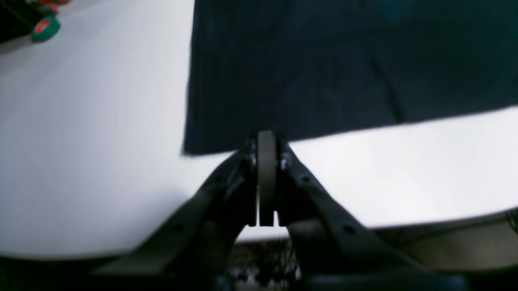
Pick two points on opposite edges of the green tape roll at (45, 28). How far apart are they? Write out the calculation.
Real span ≈ 6.0 cm
Opposite edges: (32, 40), (57, 18)
Span in the image = √((57 − 32)² + (40 − 18)²) = 33 px
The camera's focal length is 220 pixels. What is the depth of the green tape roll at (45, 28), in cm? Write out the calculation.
Distance from the camera = focal length × real span / span in the image = 220 × 6.0 / 33 = 40.0 cm
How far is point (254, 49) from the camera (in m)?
0.292
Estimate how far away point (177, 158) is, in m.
0.247
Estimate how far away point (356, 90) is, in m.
0.241
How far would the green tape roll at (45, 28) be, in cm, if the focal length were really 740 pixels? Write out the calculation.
Distance from the camera = focal length × real span / span in the image = 740 × 6.0 / 33 = 134.5 cm
